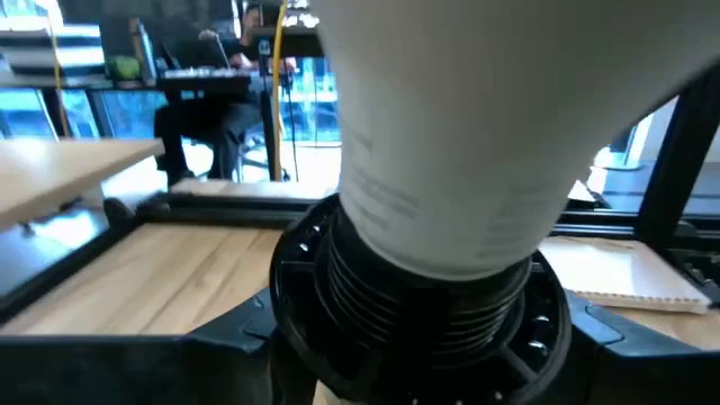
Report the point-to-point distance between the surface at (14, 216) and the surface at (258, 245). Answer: About 12.3 inches.
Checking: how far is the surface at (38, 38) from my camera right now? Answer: About 66.6 inches.
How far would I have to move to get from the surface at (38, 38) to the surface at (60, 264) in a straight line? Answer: About 74.8 inches.
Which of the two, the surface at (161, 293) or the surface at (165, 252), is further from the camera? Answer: The surface at (165, 252).
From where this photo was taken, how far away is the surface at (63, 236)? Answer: About 19.7 inches.
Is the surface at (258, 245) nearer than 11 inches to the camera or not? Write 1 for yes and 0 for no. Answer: 0
